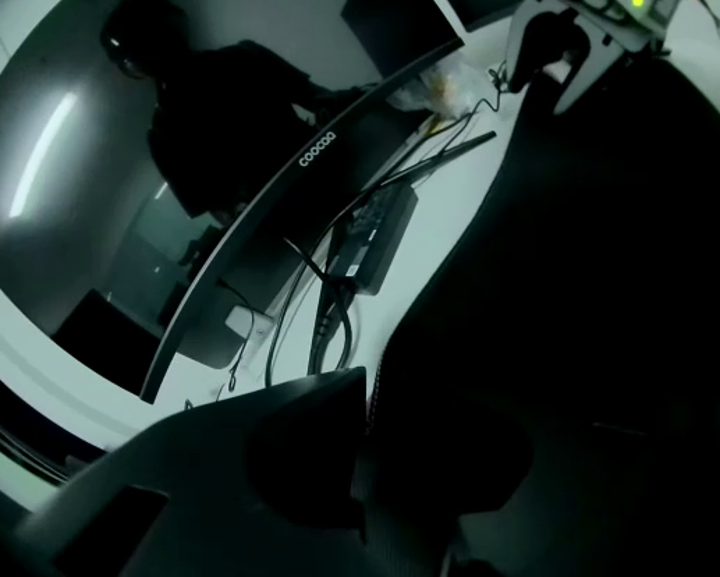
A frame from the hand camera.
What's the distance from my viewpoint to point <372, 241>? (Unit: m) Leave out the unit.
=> 0.180
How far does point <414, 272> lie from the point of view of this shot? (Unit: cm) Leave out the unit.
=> 16.8
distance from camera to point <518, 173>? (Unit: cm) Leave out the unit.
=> 13.6
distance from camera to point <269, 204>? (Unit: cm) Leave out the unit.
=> 16.7
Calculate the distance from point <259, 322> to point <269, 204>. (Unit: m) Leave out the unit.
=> 0.184
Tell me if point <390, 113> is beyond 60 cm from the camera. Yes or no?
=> No.
